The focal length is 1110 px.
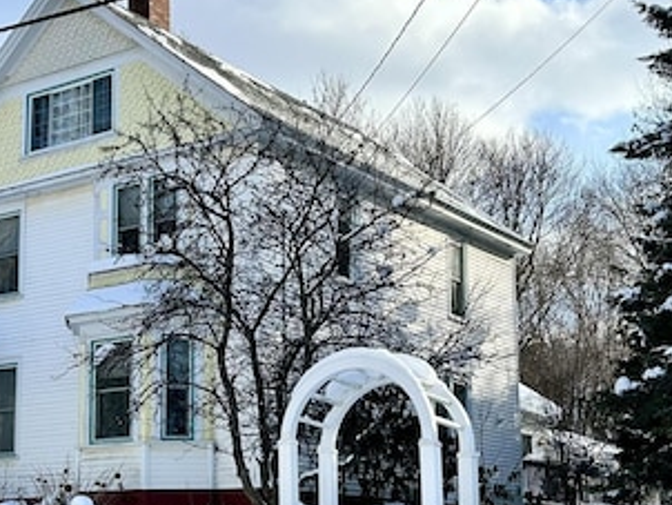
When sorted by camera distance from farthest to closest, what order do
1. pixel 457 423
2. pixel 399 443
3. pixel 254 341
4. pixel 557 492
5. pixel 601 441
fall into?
pixel 601 441
pixel 557 492
pixel 399 443
pixel 254 341
pixel 457 423

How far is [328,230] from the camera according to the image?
1802cm

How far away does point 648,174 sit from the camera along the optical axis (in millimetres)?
37762

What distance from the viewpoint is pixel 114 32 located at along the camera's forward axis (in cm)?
2157

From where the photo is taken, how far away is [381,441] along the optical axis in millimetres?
20150

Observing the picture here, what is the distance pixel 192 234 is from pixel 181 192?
1.12m

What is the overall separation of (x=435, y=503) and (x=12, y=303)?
47.7 feet

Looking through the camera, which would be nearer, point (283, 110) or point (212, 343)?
point (212, 343)

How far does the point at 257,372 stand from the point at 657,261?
258 inches

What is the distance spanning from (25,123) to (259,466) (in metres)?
9.31

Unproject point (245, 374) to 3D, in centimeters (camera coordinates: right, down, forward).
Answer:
(-144, 196, 1777)

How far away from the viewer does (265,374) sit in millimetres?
17341

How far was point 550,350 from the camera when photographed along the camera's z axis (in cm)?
4817

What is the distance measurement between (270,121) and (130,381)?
5.19 metres

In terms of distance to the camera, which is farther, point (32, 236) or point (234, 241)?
point (32, 236)

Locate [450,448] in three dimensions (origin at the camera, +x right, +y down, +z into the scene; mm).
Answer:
(2193, 3780, 21670)

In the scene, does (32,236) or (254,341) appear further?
(32,236)

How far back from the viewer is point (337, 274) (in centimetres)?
1872

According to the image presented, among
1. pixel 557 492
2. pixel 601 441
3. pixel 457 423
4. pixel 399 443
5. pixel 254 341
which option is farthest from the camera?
pixel 601 441

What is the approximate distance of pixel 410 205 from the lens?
2159 cm

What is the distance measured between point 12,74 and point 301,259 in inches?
358

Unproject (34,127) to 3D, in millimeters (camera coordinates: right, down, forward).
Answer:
(-6174, -2575, 22535)

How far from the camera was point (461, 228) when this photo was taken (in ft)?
83.4
